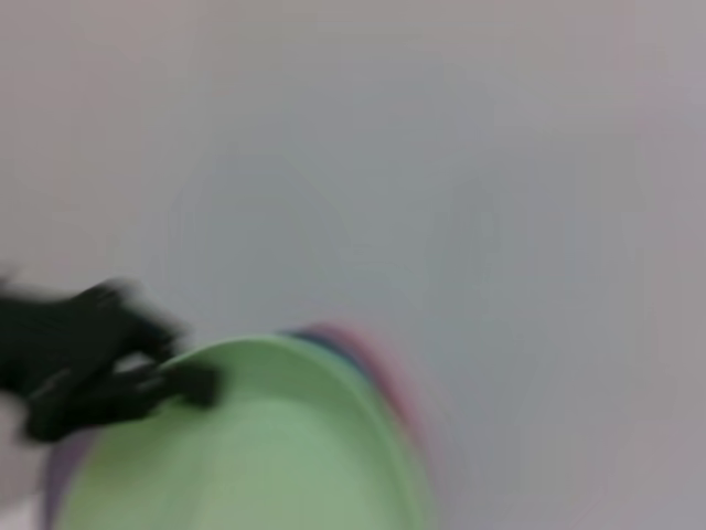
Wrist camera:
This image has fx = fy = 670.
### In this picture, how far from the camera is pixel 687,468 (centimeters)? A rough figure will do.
44 centimeters

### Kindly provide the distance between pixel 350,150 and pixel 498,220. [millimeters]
130 millimeters

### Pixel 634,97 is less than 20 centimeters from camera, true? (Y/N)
N

